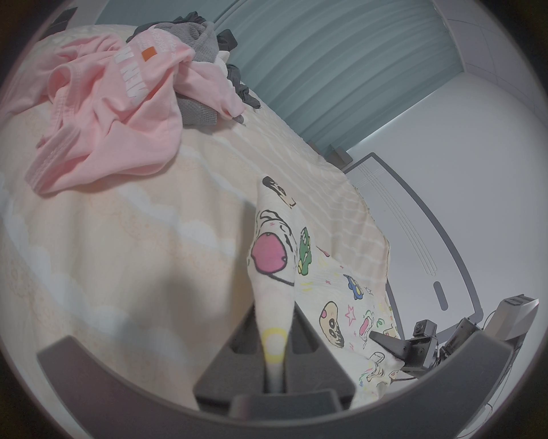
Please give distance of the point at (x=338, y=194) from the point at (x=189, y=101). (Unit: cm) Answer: My estimate is 63.1 centimetres.
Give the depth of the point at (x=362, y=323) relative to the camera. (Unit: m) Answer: The point at (x=362, y=323) sits about 0.150 metres away.
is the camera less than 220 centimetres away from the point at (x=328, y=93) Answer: yes
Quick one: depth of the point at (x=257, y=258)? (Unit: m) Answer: 0.068 metres from the camera.
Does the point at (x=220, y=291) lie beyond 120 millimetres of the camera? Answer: no
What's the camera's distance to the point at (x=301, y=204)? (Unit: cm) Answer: About 29.3 centimetres from the camera.
